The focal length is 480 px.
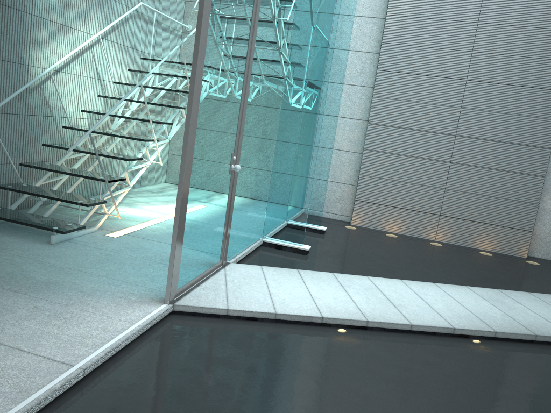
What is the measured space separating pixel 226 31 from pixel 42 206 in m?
2.64

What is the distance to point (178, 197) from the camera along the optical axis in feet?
8.18

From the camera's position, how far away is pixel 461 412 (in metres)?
2.05

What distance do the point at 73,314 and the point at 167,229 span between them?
184cm

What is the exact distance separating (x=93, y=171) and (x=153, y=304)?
284cm

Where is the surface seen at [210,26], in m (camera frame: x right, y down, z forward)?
(-0.34, -0.86, 2.49)

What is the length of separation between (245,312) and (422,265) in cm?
230

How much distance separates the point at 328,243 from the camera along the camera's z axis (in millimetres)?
4719

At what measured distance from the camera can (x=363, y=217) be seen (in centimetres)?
576

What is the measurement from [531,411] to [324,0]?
10.6 feet

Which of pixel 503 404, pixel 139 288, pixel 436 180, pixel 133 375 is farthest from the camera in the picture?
pixel 436 180

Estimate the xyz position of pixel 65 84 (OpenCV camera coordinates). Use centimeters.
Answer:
(-192, -96, 437)

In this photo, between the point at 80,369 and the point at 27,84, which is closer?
the point at 80,369

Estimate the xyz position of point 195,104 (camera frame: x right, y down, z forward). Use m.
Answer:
(-0.41, -0.44, 2.45)

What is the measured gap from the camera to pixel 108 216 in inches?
169

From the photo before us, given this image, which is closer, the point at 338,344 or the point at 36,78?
the point at 338,344

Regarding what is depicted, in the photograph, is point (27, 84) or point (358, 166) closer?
point (27, 84)

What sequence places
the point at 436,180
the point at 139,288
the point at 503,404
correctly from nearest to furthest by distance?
the point at 503,404
the point at 139,288
the point at 436,180

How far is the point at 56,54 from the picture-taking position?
13.7 feet

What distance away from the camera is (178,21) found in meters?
6.16

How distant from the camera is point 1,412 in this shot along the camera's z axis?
5.08 ft

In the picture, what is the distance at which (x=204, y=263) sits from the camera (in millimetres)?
3010

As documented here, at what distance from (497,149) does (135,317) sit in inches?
175
